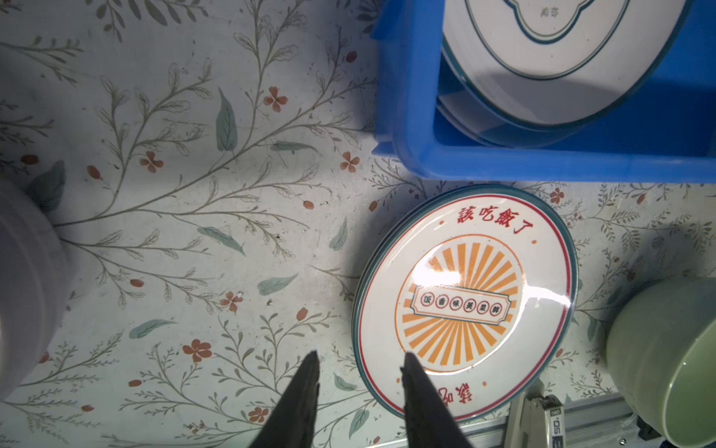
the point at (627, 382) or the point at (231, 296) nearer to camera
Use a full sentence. Between the point at (627, 382) and the point at (231, 296), the lens is nearest to the point at (231, 296).
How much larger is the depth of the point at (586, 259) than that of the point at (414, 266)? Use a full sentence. Seen from the camera, the point at (586, 259) lies further off than the point at (414, 266) by about 51 mm.
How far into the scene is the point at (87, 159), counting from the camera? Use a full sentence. The point at (87, 159) appears at a camera distance of 154 mm.
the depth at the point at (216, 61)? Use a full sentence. Along the camera's viewing axis, the point at (216, 61) is 156 mm out.
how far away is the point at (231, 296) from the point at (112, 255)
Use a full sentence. The point at (112, 255) and the point at (231, 296) are 80 mm apart.
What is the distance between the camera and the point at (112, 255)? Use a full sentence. From where the picture was taken, the point at (112, 255) is about 169 mm away.
